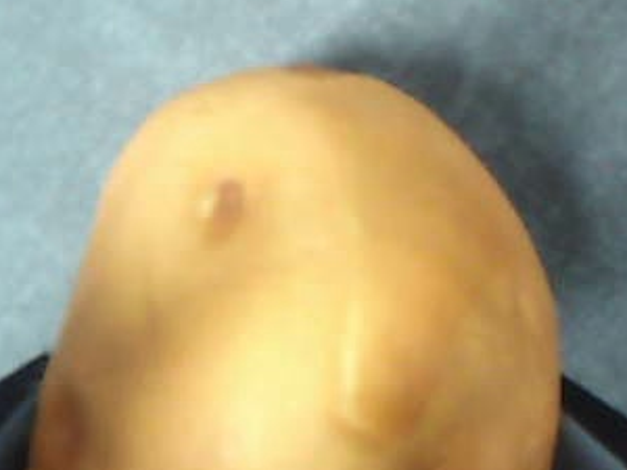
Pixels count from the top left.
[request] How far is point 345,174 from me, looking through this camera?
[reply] Roughly 9.1 cm
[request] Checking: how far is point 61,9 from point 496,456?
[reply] Roughly 9.4 cm
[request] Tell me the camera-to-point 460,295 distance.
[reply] Roughly 8.9 cm
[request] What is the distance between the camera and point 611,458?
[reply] Roughly 10.2 cm
